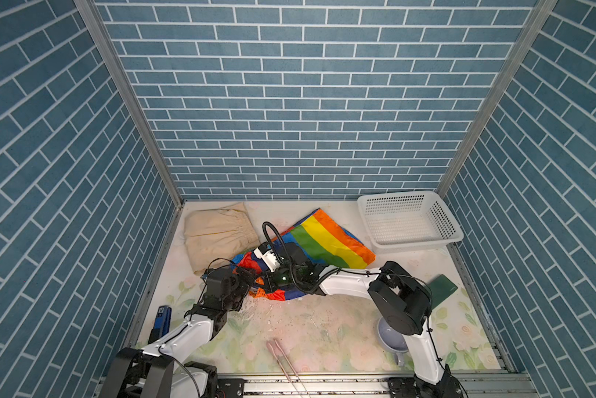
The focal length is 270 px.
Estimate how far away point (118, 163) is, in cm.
86.5
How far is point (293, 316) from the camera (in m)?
0.900
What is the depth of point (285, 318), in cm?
89.2
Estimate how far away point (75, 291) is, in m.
0.682
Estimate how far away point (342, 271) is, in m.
0.658
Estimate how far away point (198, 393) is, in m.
0.434
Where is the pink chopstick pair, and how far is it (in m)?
(281, 351), 0.798 m
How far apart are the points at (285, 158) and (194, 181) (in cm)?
42.7
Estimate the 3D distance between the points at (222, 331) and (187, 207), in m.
0.612
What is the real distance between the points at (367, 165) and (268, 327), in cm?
74.5
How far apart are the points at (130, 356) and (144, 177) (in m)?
0.761
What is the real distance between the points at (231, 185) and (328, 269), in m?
0.702
